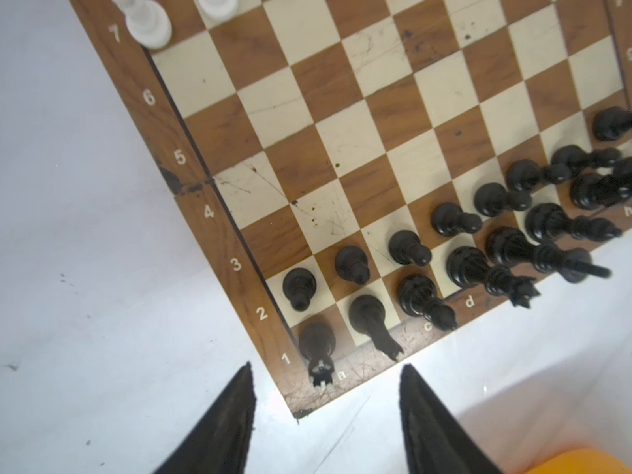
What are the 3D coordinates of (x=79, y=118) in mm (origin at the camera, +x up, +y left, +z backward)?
(52, 110, -128)

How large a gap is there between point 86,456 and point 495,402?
239 mm

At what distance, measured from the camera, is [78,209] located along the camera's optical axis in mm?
133

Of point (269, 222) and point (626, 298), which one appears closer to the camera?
point (269, 222)

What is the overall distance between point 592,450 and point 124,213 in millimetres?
313

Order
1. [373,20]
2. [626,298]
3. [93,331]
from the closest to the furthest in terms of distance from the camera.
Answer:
1. [373,20]
2. [93,331]
3. [626,298]

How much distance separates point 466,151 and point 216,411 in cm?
14.1

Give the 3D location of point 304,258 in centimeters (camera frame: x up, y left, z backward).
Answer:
(-0.9, 0.5, -12.8)

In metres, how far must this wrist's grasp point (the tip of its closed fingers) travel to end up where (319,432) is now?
0.089

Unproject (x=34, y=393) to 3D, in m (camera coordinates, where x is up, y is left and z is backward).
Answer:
(-0.075, 0.144, -0.145)

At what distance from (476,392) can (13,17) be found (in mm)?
299

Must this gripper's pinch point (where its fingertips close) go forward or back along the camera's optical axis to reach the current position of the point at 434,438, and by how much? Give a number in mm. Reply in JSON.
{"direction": "back", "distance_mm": 30}

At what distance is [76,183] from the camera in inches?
5.19

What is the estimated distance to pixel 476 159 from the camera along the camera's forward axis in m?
0.128

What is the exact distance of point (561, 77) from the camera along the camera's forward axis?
0.125 meters

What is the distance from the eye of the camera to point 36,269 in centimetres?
13.6

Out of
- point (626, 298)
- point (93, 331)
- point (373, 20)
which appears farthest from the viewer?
point (626, 298)

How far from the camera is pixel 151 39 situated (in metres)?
0.109

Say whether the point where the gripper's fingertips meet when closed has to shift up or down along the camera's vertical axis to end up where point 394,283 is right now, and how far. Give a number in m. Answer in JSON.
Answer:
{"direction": "up", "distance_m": 0.027}

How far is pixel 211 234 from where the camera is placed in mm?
124

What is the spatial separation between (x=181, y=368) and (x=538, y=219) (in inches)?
7.85

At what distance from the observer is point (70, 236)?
0.135m

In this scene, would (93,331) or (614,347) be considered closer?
(93,331)

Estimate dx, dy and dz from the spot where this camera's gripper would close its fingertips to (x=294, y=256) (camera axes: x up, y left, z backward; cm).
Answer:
(4.0, 1.4, -3.3)

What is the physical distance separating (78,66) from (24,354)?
13.4 cm

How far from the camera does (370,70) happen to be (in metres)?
0.118
